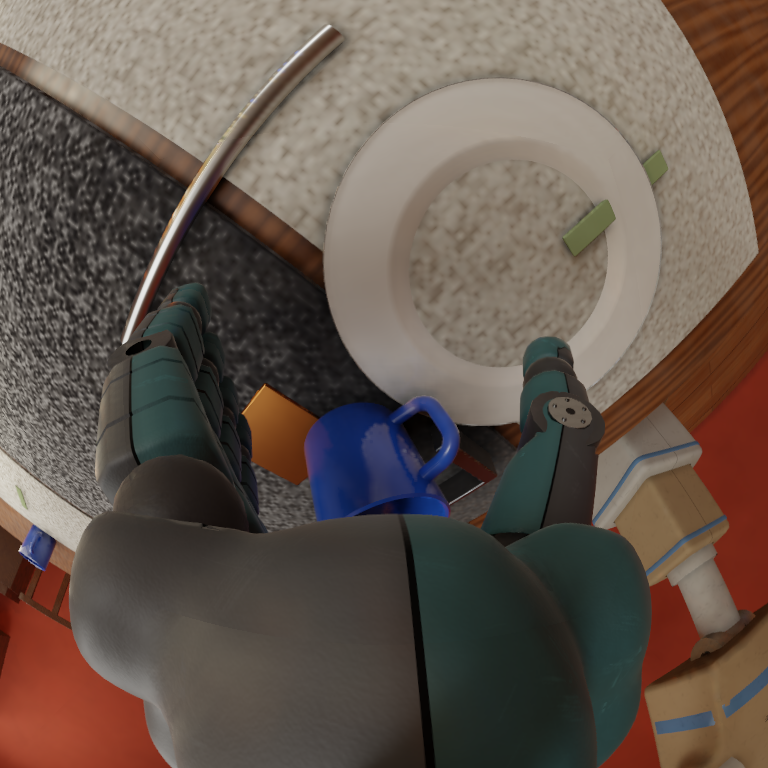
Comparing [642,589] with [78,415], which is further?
[78,415]

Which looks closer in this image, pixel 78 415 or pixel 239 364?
pixel 239 364

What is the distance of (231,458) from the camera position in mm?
132

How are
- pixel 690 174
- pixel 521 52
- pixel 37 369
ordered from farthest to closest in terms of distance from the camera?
1. pixel 37 369
2. pixel 690 174
3. pixel 521 52

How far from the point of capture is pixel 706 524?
0.41 meters

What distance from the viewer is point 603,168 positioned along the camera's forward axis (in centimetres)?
15.2

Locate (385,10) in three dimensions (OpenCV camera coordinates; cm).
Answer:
(0.1, -21.1, 10.1)

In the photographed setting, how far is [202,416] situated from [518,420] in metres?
0.26

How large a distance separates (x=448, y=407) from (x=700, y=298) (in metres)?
0.28

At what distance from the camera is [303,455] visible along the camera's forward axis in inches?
11.35

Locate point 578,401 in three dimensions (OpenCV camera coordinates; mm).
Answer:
(76, 7, 114)

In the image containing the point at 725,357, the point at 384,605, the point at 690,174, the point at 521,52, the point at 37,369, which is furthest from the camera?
the point at 725,357

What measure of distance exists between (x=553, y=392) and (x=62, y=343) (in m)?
0.38

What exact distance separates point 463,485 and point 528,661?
0.30 metres

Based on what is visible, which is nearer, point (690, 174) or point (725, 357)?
point (690, 174)

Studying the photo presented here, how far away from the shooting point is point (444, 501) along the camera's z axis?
0.658ft

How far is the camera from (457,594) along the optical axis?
25 millimetres

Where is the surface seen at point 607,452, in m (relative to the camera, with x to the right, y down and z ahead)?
(0.522, 0.160, 0.643)

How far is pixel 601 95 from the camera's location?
12.5 cm

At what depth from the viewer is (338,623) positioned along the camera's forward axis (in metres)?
0.02

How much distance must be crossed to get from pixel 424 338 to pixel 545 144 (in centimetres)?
15.6

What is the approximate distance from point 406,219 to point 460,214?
3.4cm

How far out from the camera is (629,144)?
137 millimetres
